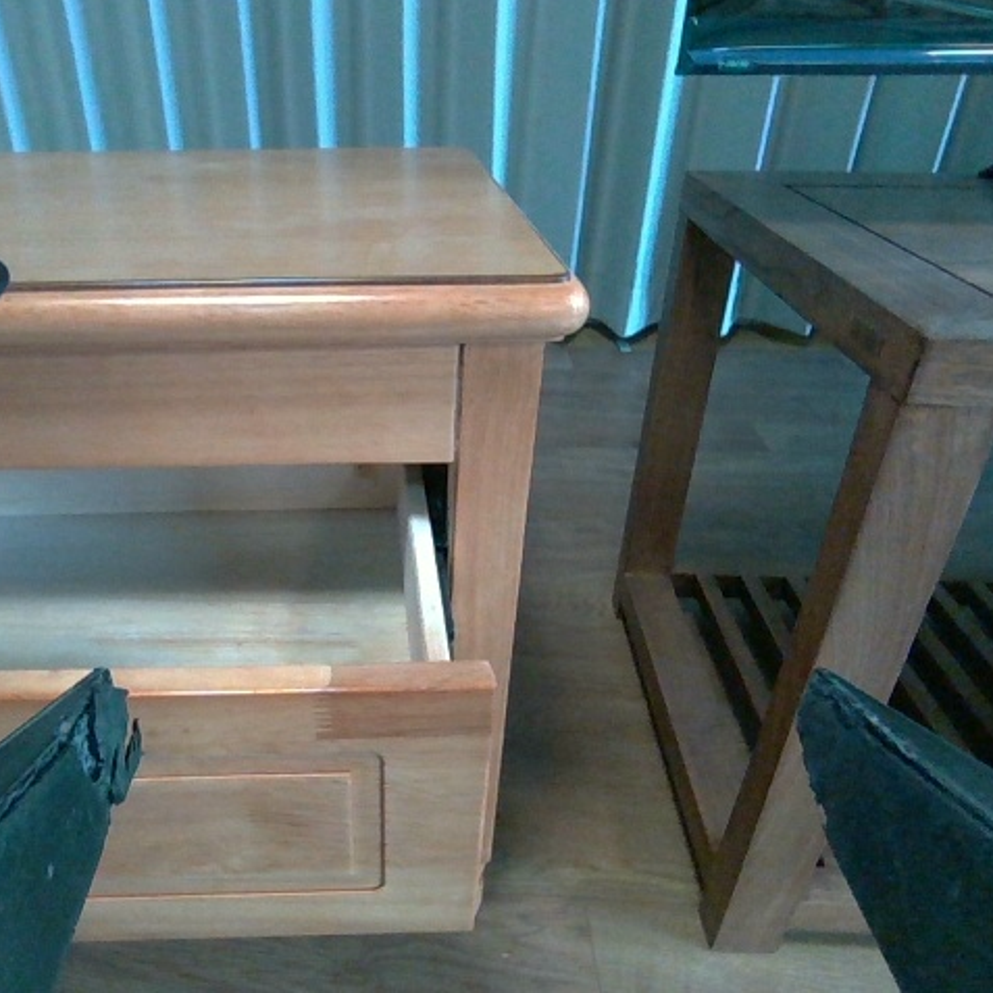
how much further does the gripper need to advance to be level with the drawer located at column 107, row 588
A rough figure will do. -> About 13 inches along the axis.
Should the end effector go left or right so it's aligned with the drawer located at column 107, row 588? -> Pretty sure it's left.
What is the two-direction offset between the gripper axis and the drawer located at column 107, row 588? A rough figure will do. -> Shift 7 inches left and 9 inches down.
